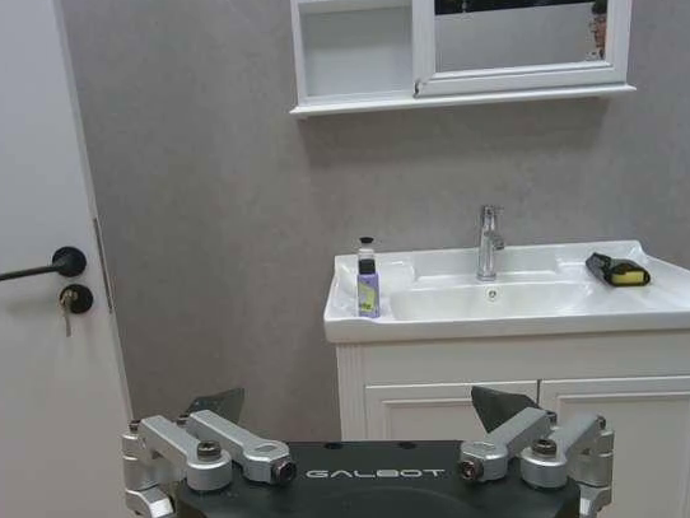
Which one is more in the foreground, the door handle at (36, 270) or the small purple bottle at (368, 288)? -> It's the door handle.
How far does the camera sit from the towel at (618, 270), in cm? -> Somewhere near 117.4 cm.
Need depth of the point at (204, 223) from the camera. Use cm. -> I'd estimate 137.4 cm.
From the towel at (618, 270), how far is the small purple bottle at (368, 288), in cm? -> Just about 60.5 cm.
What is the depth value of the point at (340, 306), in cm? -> I'd say 104.6 cm.
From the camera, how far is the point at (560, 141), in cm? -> Maybe 130.4 cm.
